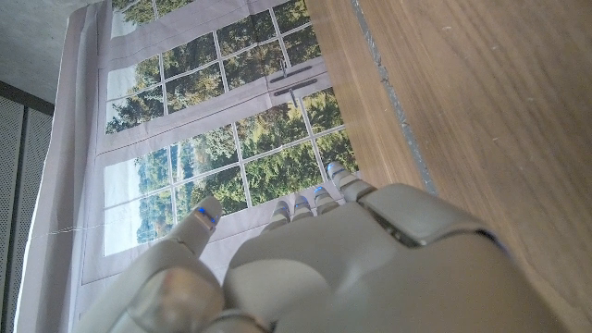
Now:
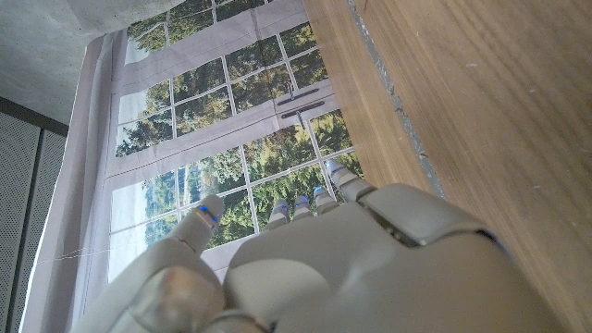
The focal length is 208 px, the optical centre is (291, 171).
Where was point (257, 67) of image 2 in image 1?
[249, 42]
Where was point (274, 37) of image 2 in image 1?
[267, 11]
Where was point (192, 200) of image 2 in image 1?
[186, 176]
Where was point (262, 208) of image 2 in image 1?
[254, 184]
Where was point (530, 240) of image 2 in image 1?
[488, 189]
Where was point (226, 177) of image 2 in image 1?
[218, 154]
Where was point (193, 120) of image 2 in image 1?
[185, 97]
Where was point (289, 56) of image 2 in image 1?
[282, 32]
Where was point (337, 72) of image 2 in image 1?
[330, 49]
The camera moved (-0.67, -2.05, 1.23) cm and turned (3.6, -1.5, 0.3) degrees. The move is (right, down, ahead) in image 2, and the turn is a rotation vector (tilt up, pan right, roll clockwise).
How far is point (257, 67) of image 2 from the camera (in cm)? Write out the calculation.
Same point in image 1: (249, 42)
Lens distortion: small, but non-square pixels can throw off triangulation
Estimated depth ~ 66.0 cm
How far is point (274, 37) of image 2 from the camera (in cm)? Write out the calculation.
Same point in image 1: (267, 11)
Lens distortion: small, but non-square pixels can throw off triangulation
Estimated depth ~ 68.7 cm
